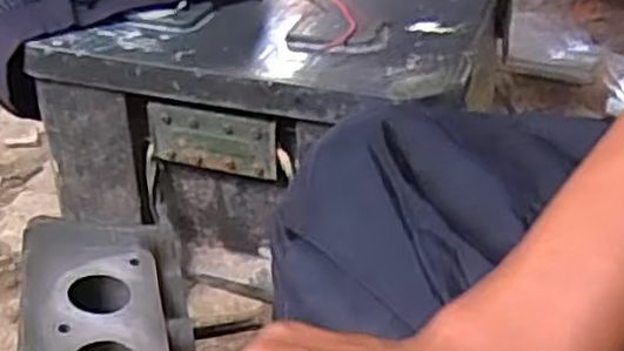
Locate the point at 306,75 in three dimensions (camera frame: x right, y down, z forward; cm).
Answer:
(-0.5, -7.4, 61.8)

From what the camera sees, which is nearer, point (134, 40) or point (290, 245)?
point (290, 245)

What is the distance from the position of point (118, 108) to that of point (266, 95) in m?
0.138

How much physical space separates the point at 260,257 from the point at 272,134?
143mm

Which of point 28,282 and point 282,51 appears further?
point 282,51

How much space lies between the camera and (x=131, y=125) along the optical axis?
0.687 meters

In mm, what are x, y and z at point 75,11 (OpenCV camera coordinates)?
(-202, -141, 694)

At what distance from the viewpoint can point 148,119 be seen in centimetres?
68.2

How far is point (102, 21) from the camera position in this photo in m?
0.699

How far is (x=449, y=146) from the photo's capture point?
484 millimetres

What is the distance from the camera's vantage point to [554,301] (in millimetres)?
304

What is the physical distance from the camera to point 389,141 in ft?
1.584

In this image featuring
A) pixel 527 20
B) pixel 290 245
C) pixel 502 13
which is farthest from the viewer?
pixel 527 20

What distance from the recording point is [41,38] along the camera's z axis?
676 mm

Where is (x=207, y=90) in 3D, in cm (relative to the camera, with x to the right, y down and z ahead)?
(-8.1, -6.5, 63.6)

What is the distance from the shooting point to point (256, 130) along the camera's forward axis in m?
0.652

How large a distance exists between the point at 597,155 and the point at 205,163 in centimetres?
40.8

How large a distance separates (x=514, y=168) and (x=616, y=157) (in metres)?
0.154

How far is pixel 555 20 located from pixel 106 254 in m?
0.954

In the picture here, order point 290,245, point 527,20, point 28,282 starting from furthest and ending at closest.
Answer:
point 527,20 → point 290,245 → point 28,282

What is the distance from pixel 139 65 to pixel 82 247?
0.665 feet

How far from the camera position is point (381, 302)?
0.457 meters

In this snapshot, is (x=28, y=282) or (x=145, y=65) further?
(x=145, y=65)
